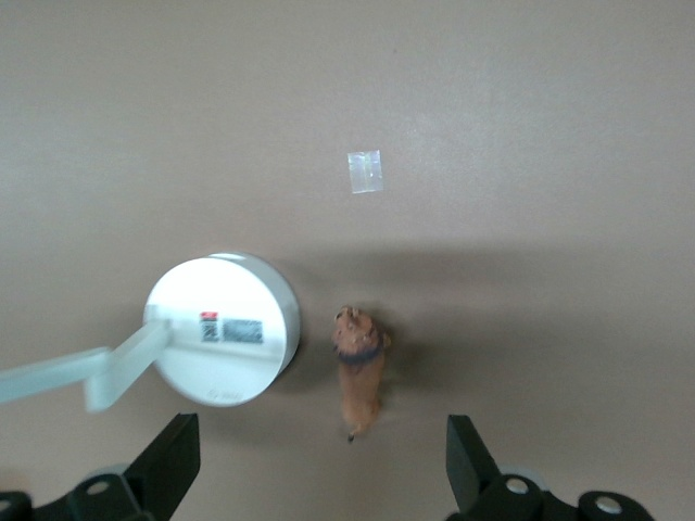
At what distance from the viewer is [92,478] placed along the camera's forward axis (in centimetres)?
10.5

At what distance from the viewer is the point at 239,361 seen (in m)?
0.32

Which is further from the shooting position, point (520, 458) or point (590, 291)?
point (520, 458)

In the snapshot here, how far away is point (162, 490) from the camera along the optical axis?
0.12 meters

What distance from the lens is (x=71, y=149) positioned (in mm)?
355

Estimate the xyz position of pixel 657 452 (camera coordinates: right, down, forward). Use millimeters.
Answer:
(226, 138, 308)

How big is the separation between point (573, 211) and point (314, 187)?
0.19m

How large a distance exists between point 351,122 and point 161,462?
0.26 m

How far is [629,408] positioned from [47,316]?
498 millimetres

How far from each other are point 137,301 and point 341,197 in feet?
0.67

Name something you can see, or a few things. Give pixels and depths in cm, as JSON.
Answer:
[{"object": "lion statue", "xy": [358, 378], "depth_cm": 27.8}, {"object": "white round-based stand", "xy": [224, 329], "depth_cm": 32.9}]

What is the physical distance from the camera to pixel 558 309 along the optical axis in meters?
0.30

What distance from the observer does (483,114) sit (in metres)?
0.29

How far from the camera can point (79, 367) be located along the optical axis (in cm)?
22.7

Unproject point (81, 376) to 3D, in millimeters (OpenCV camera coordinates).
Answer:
(-147, 61, 228)

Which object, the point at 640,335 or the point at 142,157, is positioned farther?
the point at 142,157

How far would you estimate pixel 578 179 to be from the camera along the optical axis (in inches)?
11.38

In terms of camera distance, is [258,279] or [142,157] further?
[142,157]
